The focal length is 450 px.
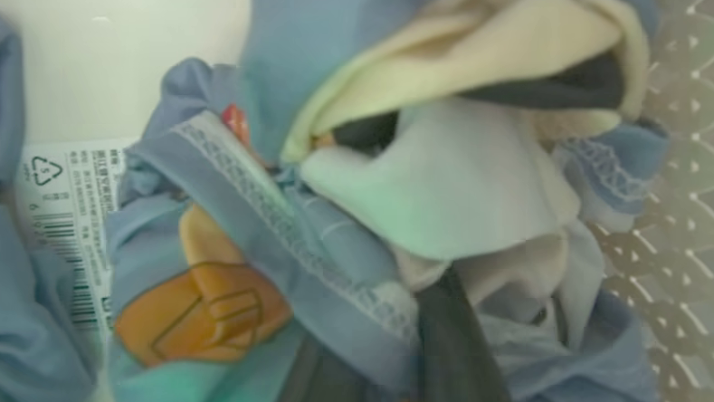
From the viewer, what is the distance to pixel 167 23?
0.400ft

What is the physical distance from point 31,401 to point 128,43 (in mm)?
90

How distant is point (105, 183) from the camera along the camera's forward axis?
12.9 centimetres

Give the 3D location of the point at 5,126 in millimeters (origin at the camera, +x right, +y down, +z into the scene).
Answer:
(-90, -19, 122)

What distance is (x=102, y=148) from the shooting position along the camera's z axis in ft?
0.42

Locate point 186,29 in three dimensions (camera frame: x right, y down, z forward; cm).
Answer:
(-4.6, -4.6, 12.3)

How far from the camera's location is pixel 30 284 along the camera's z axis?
0.388ft

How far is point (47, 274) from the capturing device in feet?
0.41

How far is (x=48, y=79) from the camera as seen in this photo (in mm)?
125

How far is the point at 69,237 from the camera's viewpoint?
0.424ft

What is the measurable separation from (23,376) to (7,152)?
55 mm

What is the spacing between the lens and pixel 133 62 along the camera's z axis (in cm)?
12.5

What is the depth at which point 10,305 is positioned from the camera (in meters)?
0.11

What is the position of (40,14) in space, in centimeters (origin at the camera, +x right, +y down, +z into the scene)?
(-8.3, -4.9, 12.1)
